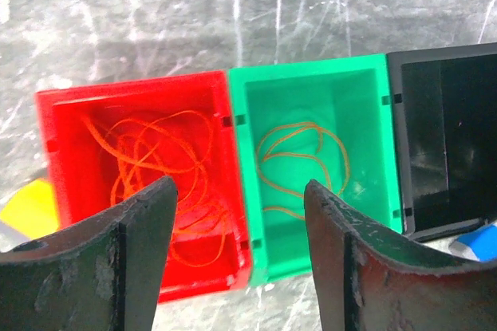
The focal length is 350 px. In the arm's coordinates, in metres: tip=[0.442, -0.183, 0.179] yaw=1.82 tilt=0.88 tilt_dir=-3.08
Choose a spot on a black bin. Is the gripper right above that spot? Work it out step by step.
Black bin: at (455, 84)
Going straight down, the gripper lands at: (206, 156)
Offset right in the image ≈ 0.240 m
Offset up in the image ≈ 0.071 m
Image right, in the arm's axes = (cos(yaw), sin(yaw)) = (cos(1.82), sin(1.82)) = (-0.247, 0.969)
Image up, in the arm's axes = (-sin(yaw), cos(yaw)) = (-0.969, -0.247)
Move = offset right × image right + offset up × image up = 0.240 × (-0.247, 0.969) + 0.071 × (-0.969, -0.247) = (-0.128, 0.215) m
New position = tip + move = (0.442, -0.183) + (-0.128, 0.215) = (0.314, 0.032) m
Length of the move = √((-0.128)² + 0.215²) = 0.250 m
Lined up (within 0.02 m)? 0.250 ≥ 0.02, so no
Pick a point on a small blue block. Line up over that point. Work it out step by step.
Small blue block: at (481, 245)
Going straight down, the gripper lands at: (206, 156)
Offset right in the image ≈ 0.286 m
Offset up in the image ≈ -0.094 m
Image right, in the arm's axes = (cos(yaw), sin(yaw)) = (cos(1.82), sin(1.82)) = (-0.247, 0.969)
Image up, in the arm's axes = (-sin(yaw), cos(yaw)) = (-0.969, -0.247)
Move = offset right × image right + offset up × image up = 0.286 × (-0.247, 0.969) + (-0.094) × (-0.969, -0.247) = (0.020, 0.300) m
New position = tip + move = (0.442, -0.183) + (0.020, 0.300) = (0.462, 0.117) m
Length of the move = √(0.020² + 0.300²) = 0.301 m
Lined up before moving (within 0.02 m)? 0.301 ≥ 0.02, so no
